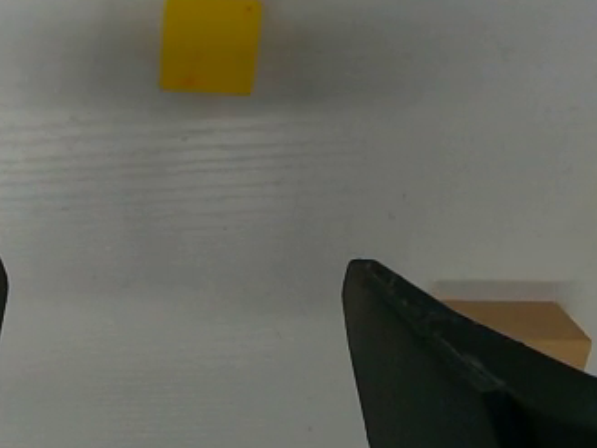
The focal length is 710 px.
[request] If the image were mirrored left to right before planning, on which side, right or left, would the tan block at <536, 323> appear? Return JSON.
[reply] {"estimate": "left"}
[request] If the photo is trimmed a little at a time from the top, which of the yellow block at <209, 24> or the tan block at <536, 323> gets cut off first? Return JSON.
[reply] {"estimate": "the yellow block"}
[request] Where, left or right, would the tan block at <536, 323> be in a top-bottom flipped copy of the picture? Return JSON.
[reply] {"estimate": "right"}
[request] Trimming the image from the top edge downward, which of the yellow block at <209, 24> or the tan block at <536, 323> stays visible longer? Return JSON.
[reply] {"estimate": "the tan block"}
